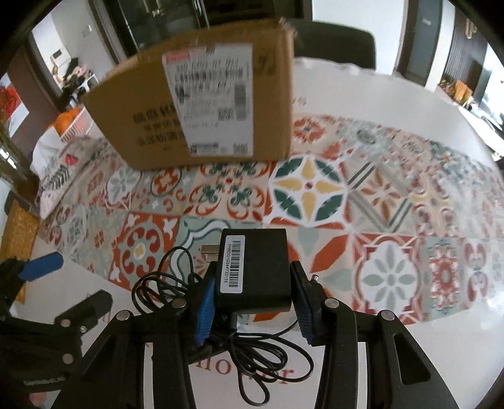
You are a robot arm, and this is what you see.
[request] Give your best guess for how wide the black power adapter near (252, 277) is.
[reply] It's about 4.0 cm across.
